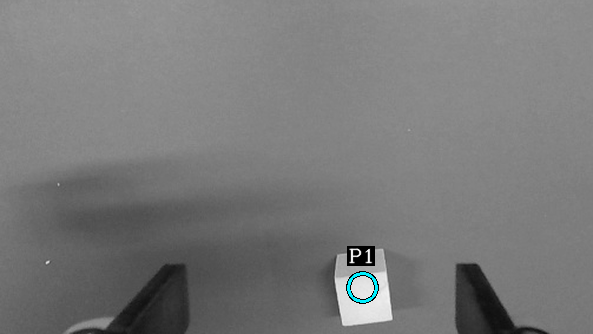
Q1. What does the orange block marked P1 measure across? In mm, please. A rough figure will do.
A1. Somewhere near 65 millimeters.

